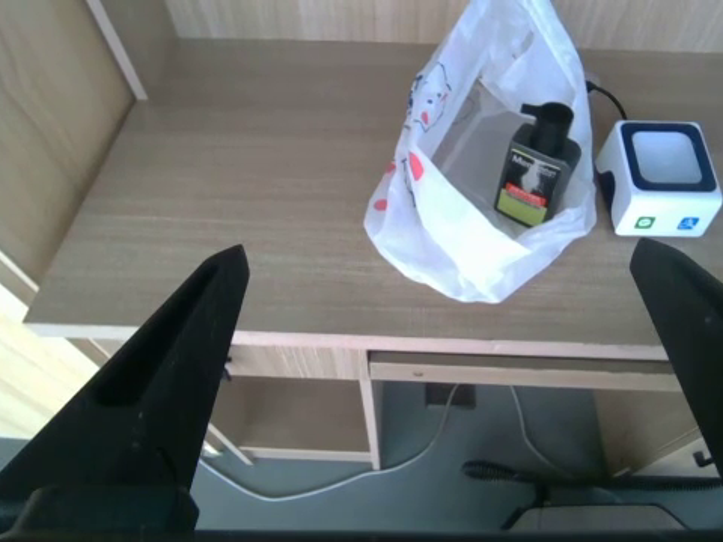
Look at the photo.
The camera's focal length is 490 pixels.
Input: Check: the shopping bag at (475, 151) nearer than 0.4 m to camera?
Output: no
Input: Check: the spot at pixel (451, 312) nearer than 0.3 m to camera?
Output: no
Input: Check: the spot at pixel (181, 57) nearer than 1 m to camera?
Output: yes
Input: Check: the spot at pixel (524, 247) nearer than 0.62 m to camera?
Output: yes
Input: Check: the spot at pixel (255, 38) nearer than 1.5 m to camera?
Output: yes
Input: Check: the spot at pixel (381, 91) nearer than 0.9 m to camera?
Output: yes
